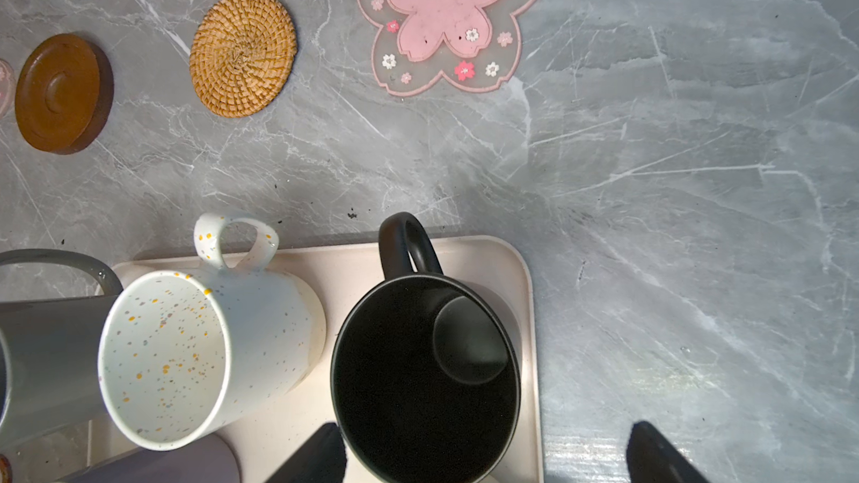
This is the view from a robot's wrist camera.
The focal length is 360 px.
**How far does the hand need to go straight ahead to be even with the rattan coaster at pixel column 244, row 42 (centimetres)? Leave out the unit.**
29.2

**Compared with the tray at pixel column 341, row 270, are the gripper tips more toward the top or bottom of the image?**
Bottom.

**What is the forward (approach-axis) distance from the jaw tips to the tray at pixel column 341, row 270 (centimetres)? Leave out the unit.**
17.8

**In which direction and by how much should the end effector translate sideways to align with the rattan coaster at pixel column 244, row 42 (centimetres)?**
left: 20.4

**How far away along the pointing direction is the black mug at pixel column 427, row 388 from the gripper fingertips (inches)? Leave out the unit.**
4.0

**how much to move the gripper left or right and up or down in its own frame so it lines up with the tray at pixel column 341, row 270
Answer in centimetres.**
left: 10.7, then down: 6.2

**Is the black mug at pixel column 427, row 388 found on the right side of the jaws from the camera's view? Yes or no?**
No.

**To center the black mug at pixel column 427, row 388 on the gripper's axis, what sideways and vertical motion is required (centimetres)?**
left: 3.4, then down: 9.7

